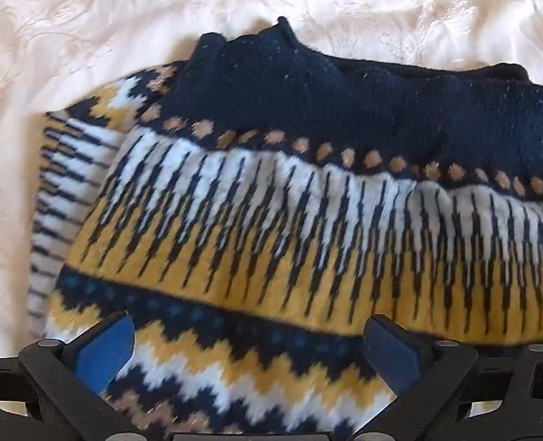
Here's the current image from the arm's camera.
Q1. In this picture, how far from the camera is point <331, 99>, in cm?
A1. 25.2 cm

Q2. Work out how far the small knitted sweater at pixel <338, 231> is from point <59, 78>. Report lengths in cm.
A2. 22.1 cm

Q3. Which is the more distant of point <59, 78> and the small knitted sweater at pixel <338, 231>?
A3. point <59, 78>

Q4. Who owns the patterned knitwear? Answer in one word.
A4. Unknown

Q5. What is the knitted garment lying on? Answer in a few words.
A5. A pale, cream-coloured fabric

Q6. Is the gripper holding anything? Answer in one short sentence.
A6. No, its jaws are open with nothing gripped between them.

